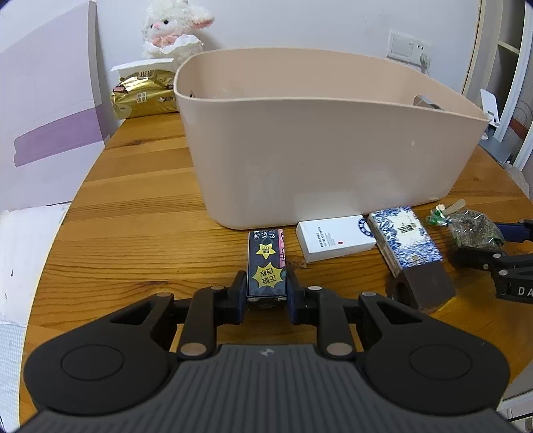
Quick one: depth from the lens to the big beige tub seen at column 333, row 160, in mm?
152 millimeters

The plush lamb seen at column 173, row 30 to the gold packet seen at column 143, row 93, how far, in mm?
162 millimeters

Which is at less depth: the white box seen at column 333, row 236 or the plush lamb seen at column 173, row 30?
the white box

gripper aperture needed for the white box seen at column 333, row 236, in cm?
3 centimeters

